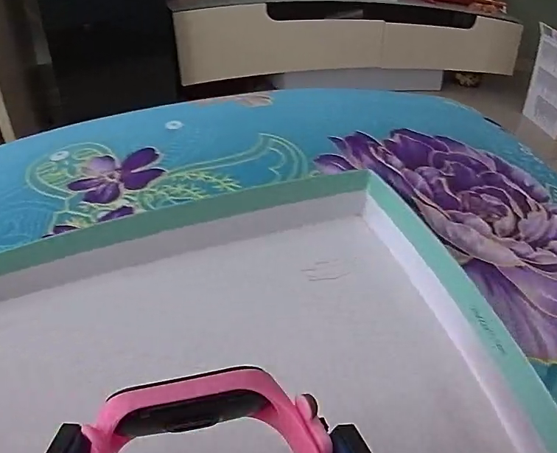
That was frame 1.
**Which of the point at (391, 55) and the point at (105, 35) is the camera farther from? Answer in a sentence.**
Ranking the point at (391, 55) and the point at (105, 35) by depth, the farther comes out as the point at (391, 55).

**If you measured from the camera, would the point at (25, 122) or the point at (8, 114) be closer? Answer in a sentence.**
Of the point at (25, 122) and the point at (8, 114), the one in front from the camera's view is the point at (8, 114).

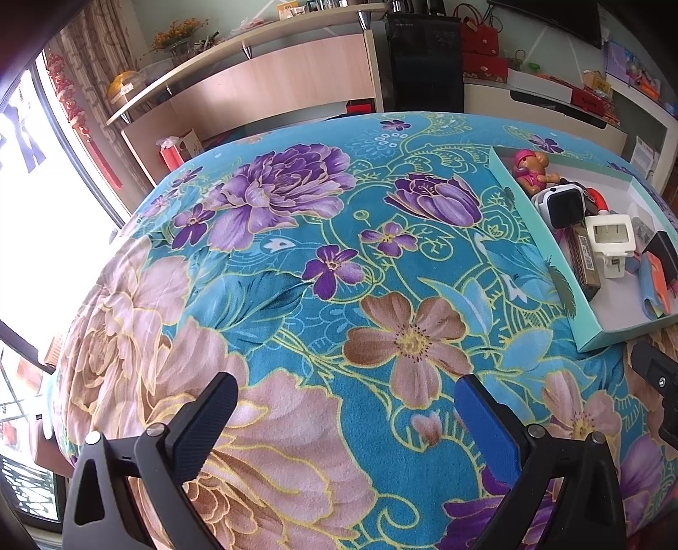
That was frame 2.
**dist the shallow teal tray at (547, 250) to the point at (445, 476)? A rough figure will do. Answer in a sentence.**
The segment joining the shallow teal tray at (547, 250) and the point at (445, 476) has a length of 0.17 metres.

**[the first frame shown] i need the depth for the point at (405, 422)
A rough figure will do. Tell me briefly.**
The camera depth at the point at (405, 422) is 0.16 metres.

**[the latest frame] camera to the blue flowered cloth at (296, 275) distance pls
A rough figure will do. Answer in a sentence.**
The distance between the lens and the blue flowered cloth at (296, 275) is 0.19 metres.

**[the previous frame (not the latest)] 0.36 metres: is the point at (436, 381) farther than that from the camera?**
No

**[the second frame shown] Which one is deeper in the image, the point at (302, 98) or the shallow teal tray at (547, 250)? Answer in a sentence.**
Of the pair the shallow teal tray at (547, 250) and the point at (302, 98), the one farther out is the point at (302, 98).

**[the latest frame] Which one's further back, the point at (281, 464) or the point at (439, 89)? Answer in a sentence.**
Seen from the camera, of the point at (281, 464) and the point at (439, 89) the further one is the point at (439, 89).

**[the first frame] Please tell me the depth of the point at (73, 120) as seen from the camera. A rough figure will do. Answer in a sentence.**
The distance from the camera to the point at (73, 120) is 1.15 metres.

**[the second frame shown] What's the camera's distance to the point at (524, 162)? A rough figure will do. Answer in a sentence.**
Measured from the camera, the point at (524, 162) is 0.19 metres away.

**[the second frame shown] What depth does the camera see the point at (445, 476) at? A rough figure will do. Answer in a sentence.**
By my estimate, the point at (445, 476) is 0.10 metres from the camera.

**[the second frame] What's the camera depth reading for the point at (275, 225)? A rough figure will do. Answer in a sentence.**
The camera is separated from the point at (275, 225) by 0.23 metres.

